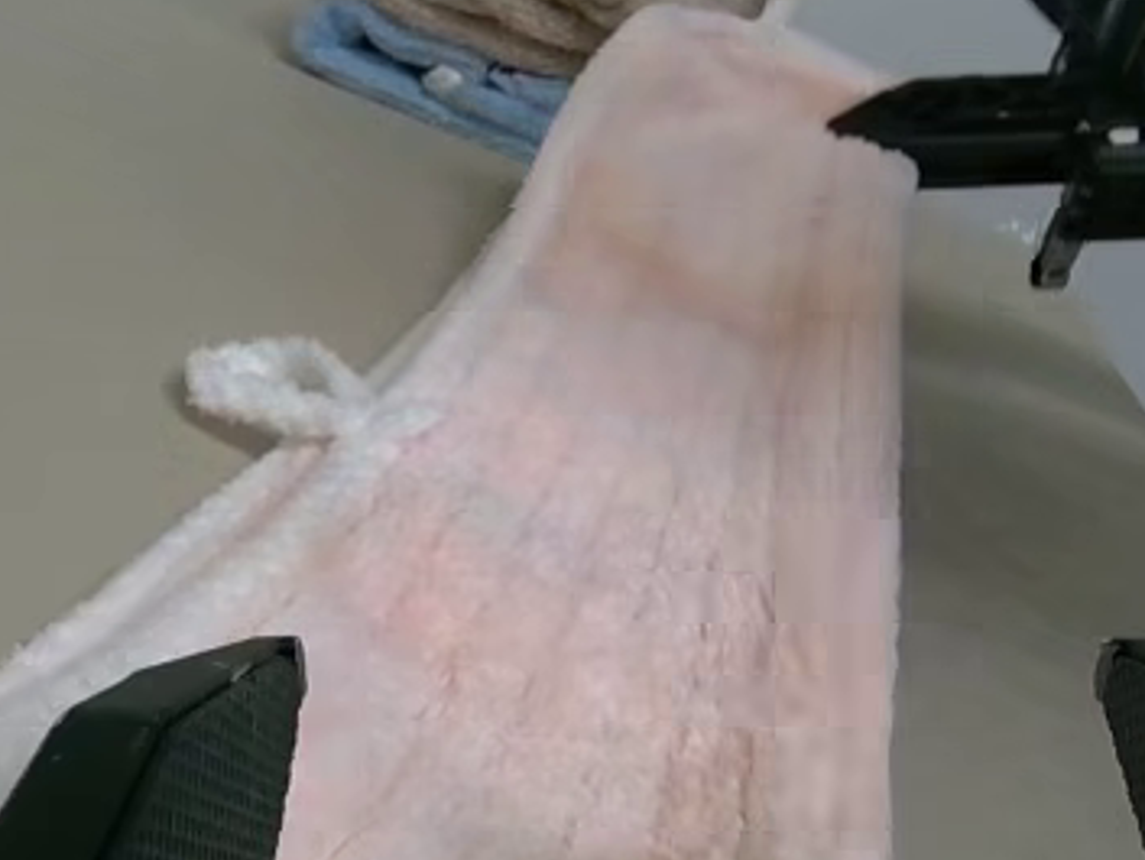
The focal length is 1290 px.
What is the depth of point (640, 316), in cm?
28.9
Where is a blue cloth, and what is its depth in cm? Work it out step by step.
Pixel: (348, 43)
Endpoints: (410, 112), (439, 40)
Size in pixels = √((439 − 410)² + (112 − 40)²) = 78 px
True size ≈ 2.6 cm
Distance = focal length × true size ÷ size in pixels = 1290 × 2.6 ÷ 78 = 43.0 cm
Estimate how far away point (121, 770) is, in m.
0.074
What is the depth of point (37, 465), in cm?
18.5
